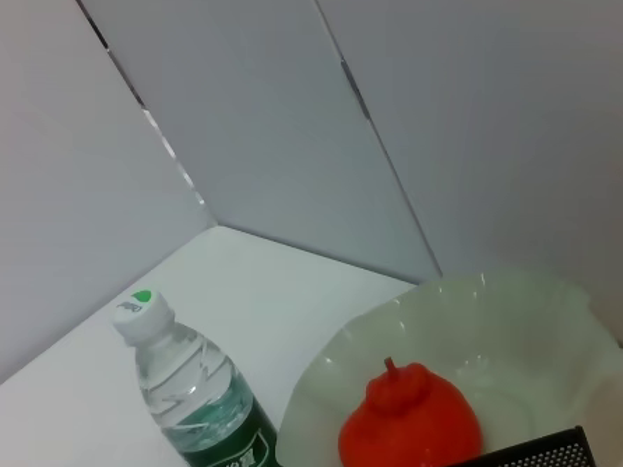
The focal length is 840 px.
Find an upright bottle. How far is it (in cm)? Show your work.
Location: (208, 427)
Endpoints: (164, 436), (245, 380)
Size in the image = sqrt((245 - 164)**2 + (436 - 380)**2) = 98 px
True size ~ 5.8 cm
Distance from the camera = focal length * true size / size in the image = 840 * 5.8 / 98 = 49.7 cm
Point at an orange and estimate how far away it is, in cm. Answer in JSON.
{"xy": [408, 435], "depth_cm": 49.8}
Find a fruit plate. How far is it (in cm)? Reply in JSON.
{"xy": [538, 330], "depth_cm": 55.4}
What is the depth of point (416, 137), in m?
0.58
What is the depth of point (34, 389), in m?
0.85
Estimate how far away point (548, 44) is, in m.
0.44
